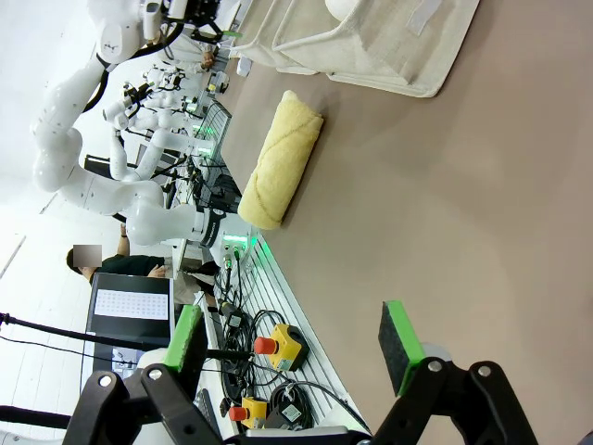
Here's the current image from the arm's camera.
Please tell me the depth of the yellow towel at pixel (279, 158) as seen from the camera. Roughly is fine.
Answer: 52 cm
Estimate, in the real 3D scene, the distance from the point at (549, 44) to the yellow towel at pixel (279, 158). Roughly is fine.
Answer: 41 cm
farther from camera: the point at (178, 145) than the point at (549, 44)?
Answer: yes
